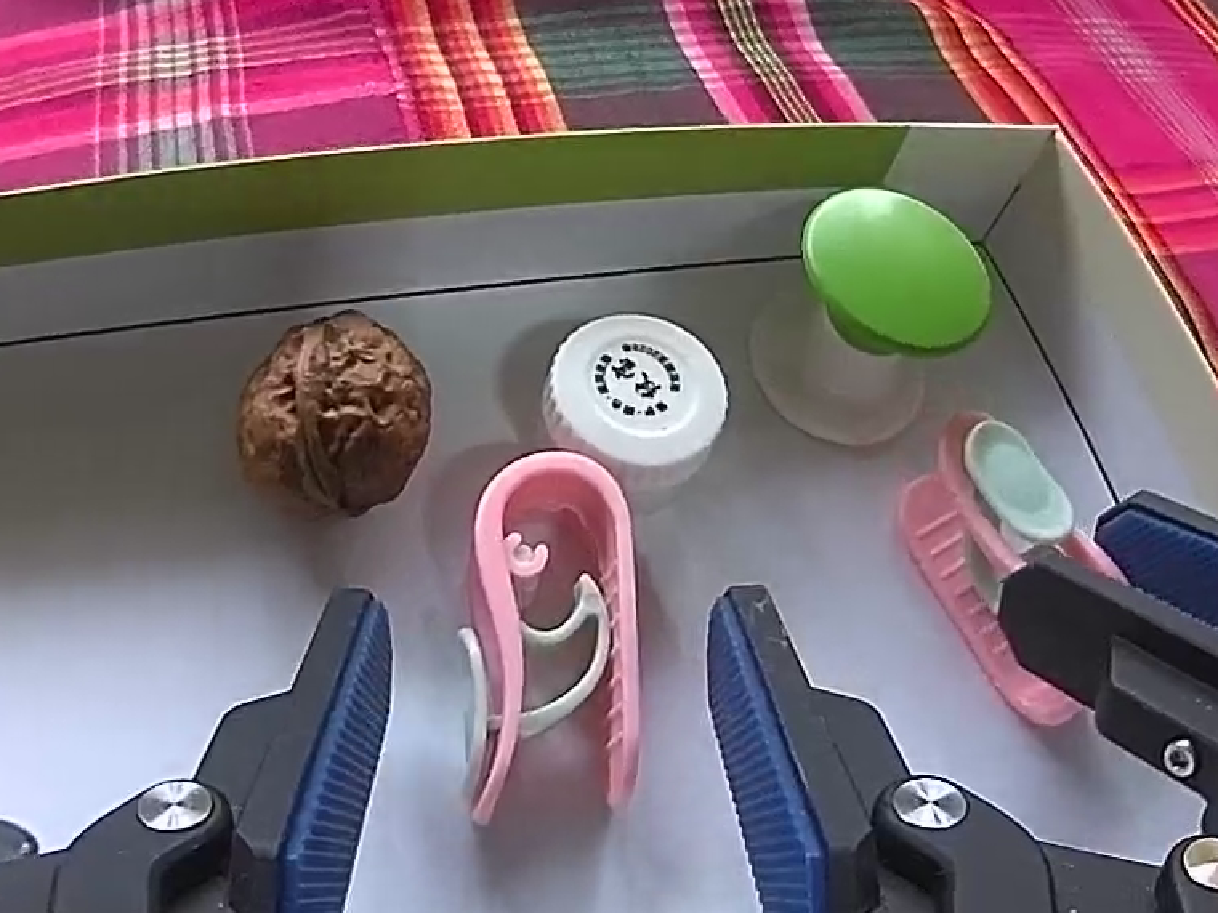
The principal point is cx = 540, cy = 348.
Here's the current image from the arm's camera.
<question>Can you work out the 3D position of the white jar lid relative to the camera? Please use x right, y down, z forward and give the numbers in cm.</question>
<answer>(1.3, 0.4, 14.3)</answer>
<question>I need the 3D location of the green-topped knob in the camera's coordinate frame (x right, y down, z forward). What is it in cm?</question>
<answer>(5.4, -1.4, 14.8)</answer>
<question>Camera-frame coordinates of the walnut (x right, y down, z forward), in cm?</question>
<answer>(-2.9, 0.6, 13.1)</answer>
